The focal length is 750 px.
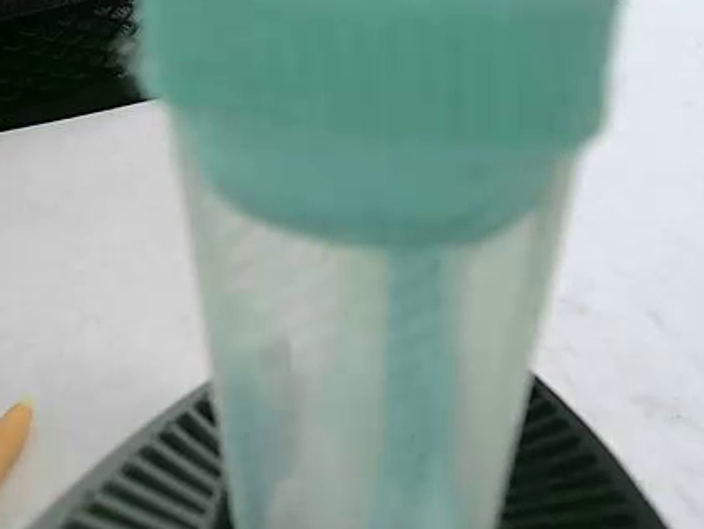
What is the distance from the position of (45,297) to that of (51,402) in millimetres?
61

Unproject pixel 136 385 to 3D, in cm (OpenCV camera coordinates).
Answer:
(-8.4, 4.7, 29.6)

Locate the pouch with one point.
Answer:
(377, 96)

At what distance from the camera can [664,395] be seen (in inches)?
11.94

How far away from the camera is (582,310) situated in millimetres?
337

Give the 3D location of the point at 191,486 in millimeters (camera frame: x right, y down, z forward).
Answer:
(-25, 35, 121)

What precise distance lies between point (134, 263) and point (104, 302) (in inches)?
1.06

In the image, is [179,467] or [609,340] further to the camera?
[609,340]

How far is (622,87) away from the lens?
19.65 inches

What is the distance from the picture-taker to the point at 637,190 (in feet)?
1.347

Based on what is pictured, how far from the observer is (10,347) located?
0.310m

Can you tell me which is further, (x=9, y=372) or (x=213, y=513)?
(x=9, y=372)

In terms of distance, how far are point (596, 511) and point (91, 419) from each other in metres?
0.216

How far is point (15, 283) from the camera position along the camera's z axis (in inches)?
13.33

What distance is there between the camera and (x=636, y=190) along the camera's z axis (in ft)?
1.347

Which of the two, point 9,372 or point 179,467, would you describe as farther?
point 9,372

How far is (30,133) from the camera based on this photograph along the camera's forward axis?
1.430 ft

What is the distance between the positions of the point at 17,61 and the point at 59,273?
408 mm
